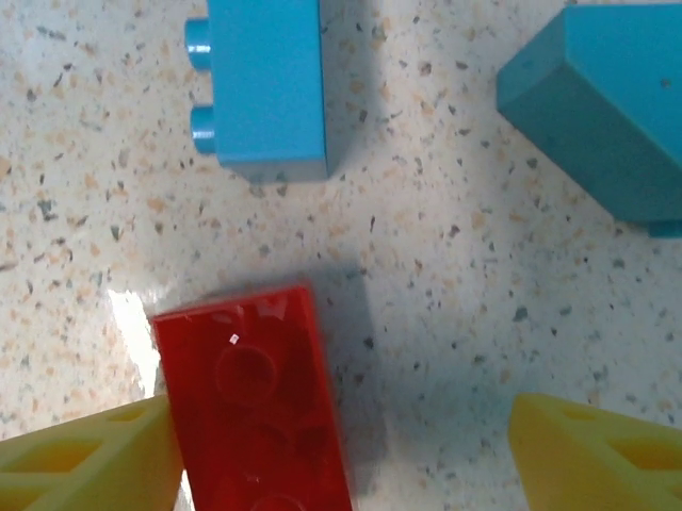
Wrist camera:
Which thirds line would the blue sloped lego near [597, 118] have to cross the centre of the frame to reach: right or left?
Left.
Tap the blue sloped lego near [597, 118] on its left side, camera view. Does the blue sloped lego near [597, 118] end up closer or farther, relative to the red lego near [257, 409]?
Farther.
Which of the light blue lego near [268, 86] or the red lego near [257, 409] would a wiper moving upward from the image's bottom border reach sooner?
The red lego.
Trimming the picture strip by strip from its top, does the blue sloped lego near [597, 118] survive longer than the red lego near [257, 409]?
No.
